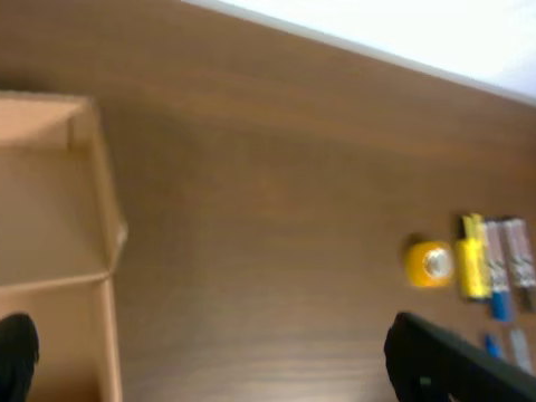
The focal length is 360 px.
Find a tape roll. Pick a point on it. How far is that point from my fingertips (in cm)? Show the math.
Where the fingertips would meet: at (214, 330), depth ≈ 9.5 cm
Tape roll: at (429, 261), depth ≈ 44.3 cm
Ahead = object depth - fingertip depth = 44.3 - 9.5 = 34.8 cm
Right of the fingertips ≈ 26.1 cm
Down from the fingertips ≈ 4.0 cm
Distance = √(ahead² + right² + down²) = √(34.8² + 26.1² + 4.0²) = 43.7 cm
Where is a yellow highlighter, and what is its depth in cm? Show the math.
Location: (470, 246)
Opposite edges: (466, 216), (477, 299)
Apparent span = √((477 - 466)² + (299 - 216)²) = 84 px
Actual span ≈ 11.1 cm
Distance = focal length · actual span / apparent span = 360 · 11.1 / 84 = 47.6 cm
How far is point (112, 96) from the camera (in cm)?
35.8
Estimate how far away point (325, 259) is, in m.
0.408
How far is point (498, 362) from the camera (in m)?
0.066
